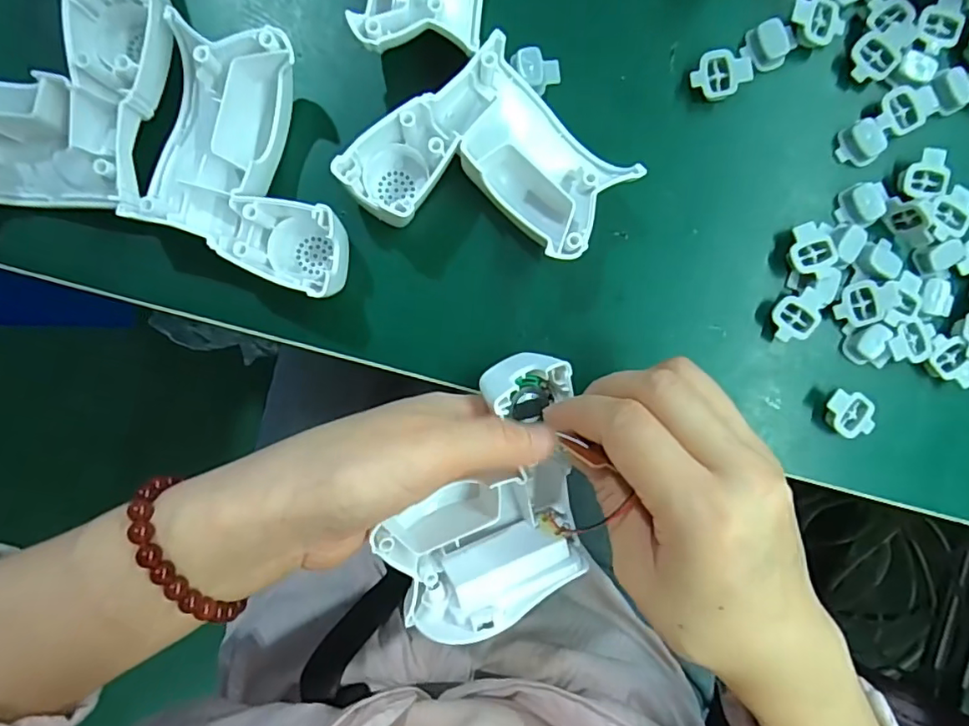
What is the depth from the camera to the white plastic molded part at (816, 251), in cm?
27.6
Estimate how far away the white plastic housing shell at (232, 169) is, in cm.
25.2
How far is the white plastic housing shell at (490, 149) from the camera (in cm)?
25.8
